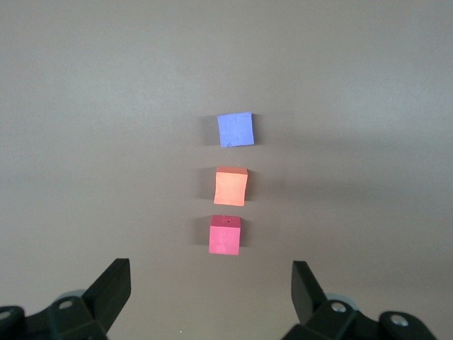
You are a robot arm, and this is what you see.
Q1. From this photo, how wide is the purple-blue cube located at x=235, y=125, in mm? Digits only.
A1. 61

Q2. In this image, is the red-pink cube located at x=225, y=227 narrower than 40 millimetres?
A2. No

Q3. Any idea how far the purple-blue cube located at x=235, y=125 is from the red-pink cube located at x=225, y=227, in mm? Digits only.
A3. 198

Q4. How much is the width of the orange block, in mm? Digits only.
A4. 55

